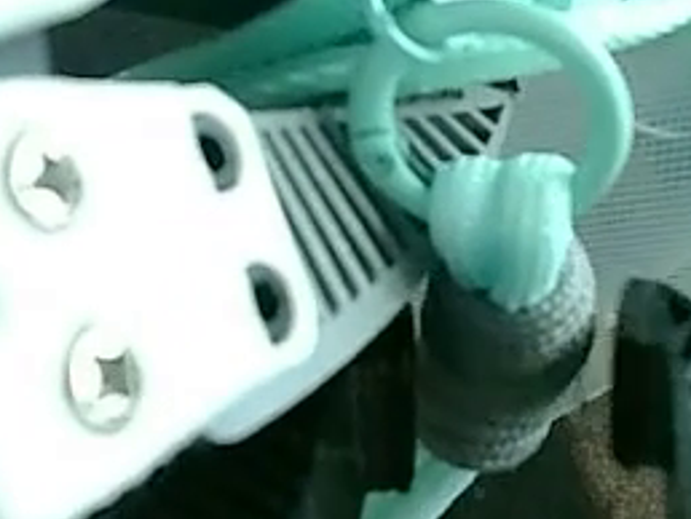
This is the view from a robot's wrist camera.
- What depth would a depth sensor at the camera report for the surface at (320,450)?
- 0.108 meters
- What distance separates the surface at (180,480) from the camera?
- 0.101 meters
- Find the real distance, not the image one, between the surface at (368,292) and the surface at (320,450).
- 0.015 meters
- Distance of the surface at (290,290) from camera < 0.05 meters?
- no
